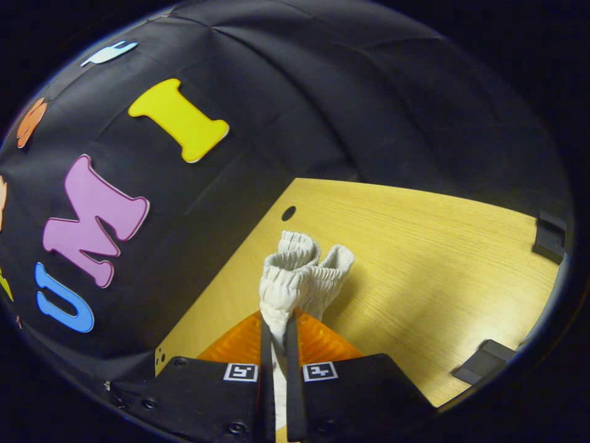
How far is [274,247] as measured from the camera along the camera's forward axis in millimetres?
508

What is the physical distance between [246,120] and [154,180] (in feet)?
0.984

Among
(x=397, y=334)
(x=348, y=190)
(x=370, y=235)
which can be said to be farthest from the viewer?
(x=348, y=190)

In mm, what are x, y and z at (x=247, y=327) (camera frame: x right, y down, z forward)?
(-28, 75, 103)

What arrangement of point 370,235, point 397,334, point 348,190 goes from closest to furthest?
point 397,334, point 370,235, point 348,190

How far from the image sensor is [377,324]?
207 millimetres

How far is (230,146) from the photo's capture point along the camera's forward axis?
469 millimetres

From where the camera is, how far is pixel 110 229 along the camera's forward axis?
33.5cm

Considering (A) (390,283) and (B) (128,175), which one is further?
(B) (128,175)

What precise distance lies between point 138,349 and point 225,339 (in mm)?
929

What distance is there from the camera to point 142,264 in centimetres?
42.4

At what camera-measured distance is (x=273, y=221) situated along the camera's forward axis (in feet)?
1.995

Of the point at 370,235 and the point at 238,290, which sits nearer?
the point at 370,235

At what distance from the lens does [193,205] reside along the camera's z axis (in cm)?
46.9

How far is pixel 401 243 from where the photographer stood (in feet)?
0.898

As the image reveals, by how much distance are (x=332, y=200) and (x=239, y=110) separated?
37.2 cm

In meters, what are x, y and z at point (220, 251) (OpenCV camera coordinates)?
(-0.231, 0.107, 0.573)

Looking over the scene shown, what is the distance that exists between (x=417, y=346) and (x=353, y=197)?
36.9 cm

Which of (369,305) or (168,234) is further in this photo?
(168,234)

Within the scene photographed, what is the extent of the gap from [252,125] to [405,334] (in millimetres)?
601

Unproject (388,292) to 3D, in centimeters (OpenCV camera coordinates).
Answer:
(13.0, 10.8, 23.2)

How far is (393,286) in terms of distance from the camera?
23.4cm

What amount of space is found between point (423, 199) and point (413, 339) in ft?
0.829
